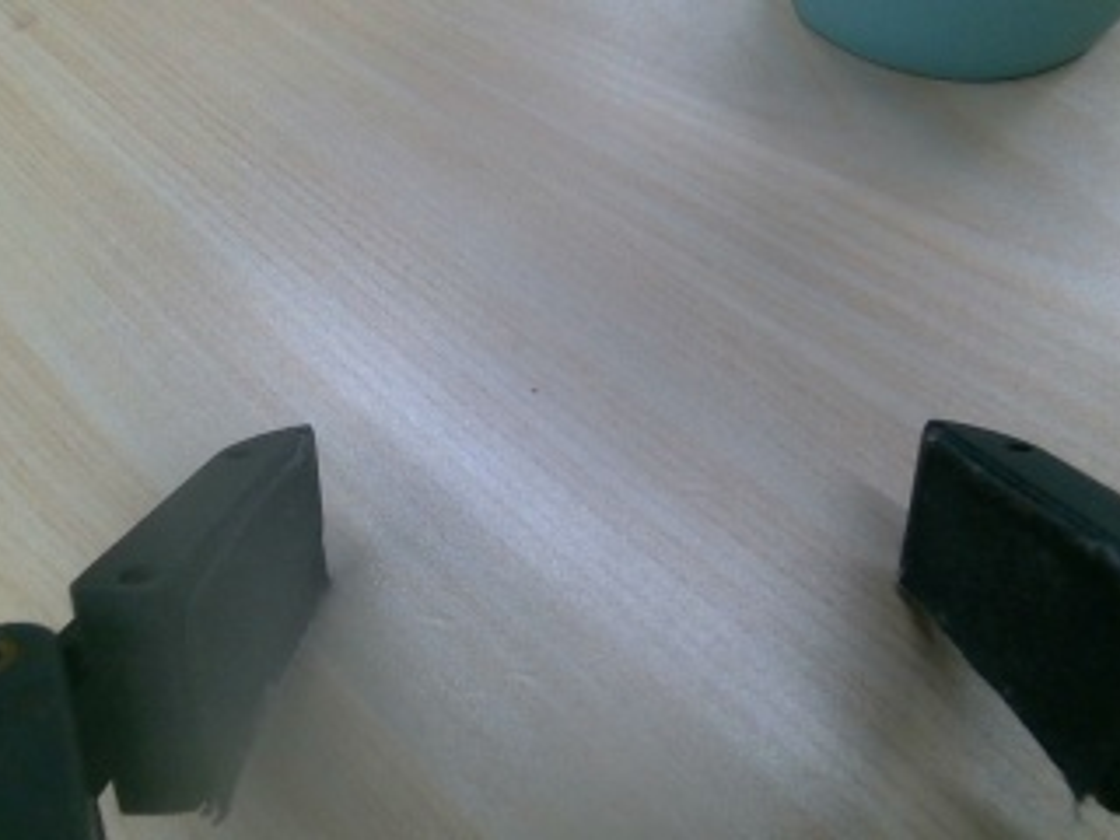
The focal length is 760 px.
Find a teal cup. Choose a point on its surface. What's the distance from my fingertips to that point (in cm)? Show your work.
Where the fingertips would meet: at (604, 463), depth ≈ 11.2 cm
Teal cup: at (946, 40), depth ≈ 13.9 cm
Ahead = object depth − fingertip depth = 13.9 − 11.2 = 2.7 cm
Right of the fingertips ≈ 6.5 cm
Down from the fingertips ≈ -7.6 cm
Straight-line distance = √(ahead² + right² + down²) = √(2.7² + 6.5² + (-7.6)²) = 10.4 cm
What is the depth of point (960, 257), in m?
0.129
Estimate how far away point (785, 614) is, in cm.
10.3
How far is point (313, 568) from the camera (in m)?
0.104
